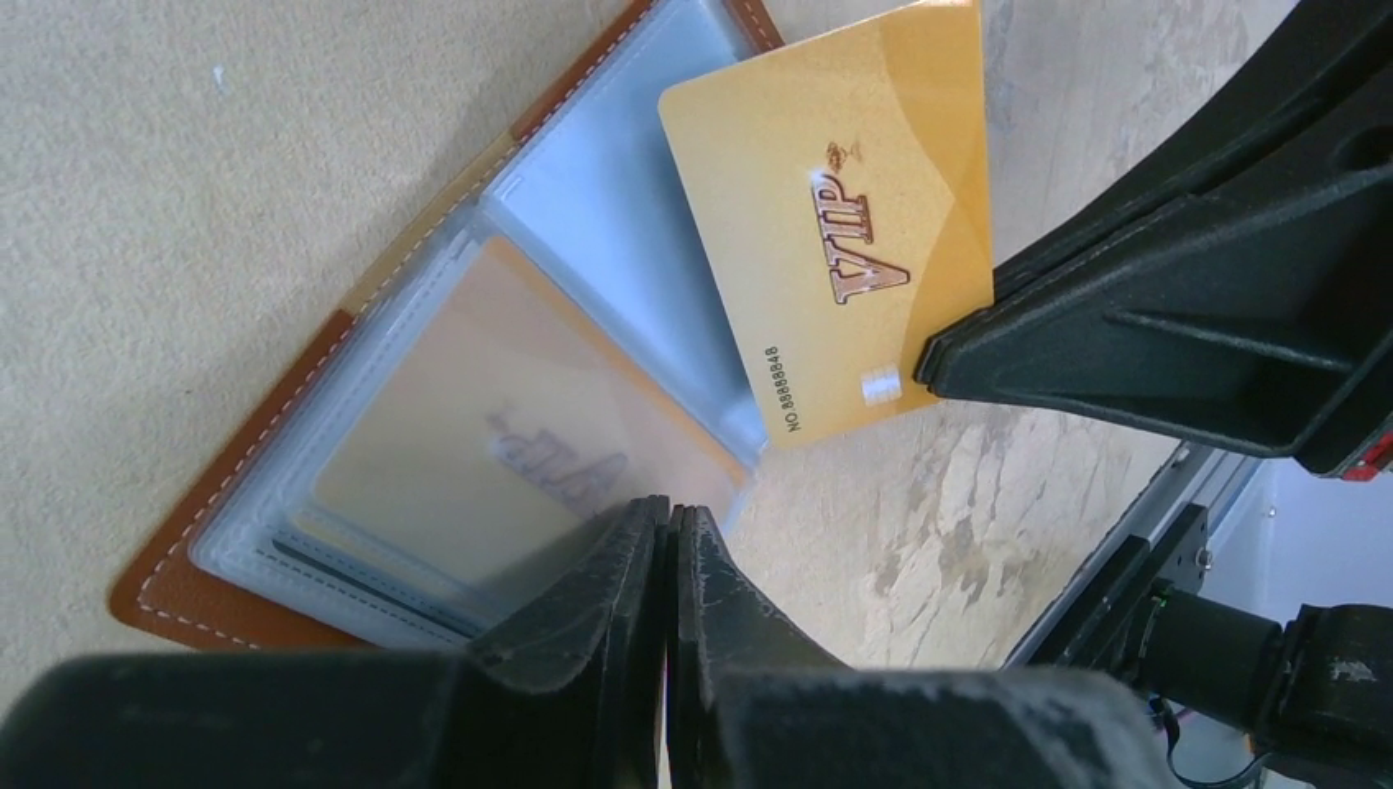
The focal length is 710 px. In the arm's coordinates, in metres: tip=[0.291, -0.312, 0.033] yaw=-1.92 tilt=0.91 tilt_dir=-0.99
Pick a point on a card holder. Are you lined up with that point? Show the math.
Card holder: pixel (403, 554)
Where the gripper would land if it went straight down: (608, 489)
Error right in the picture ≈ -0.051 m
Error up in the picture ≈ -0.001 m
Picture right, in the arm's axes = (cos(yaw), sin(yaw)) = (cos(-1.92), sin(-1.92)) = (-0.342, -0.940)
Picture up, in the arm's axes = (-sin(yaw), cos(yaw)) = (0.940, -0.342)
Move = error right × picture right + error up × picture up = -0.051 × (-0.342, -0.940) + (-0.001) × (0.940, -0.342) = (0.017, 0.048) m
Target = tip + move = (0.291, -0.312) + (0.017, 0.048) = (0.308, -0.264) m
Distance to move = √(0.017² + 0.048²) = 0.051 m
Lined up (within 0.02 m)? 0.051 ≥ 0.02, so no
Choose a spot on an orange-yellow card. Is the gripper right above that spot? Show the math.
Orange-yellow card: pixel (828, 135)
Where the gripper would land if it went straight down: (608, 489)
Error right in the picture ≈ 0.017 m
Error up in the picture ≈ 0.074 m
Picture right, in the arm's axes = (cos(yaw), sin(yaw)) = (cos(-1.92), sin(-1.92)) = (-0.342, -0.940)
Picture up, in the arm's axes = (-sin(yaw), cos(yaw)) = (0.940, -0.342)
Move = error right × picture right + error up × picture up = 0.017 × (-0.342, -0.940) + 0.074 × (0.940, -0.342) = (0.064, -0.041) m
Target = tip + move = (0.291, -0.312) + (0.064, -0.041) = (0.355, -0.353) m
Distance to move = √(0.064² + (-0.041)²) = 0.076 m
Lined up (within 0.02 m)? 0.076 ≥ 0.02, so no
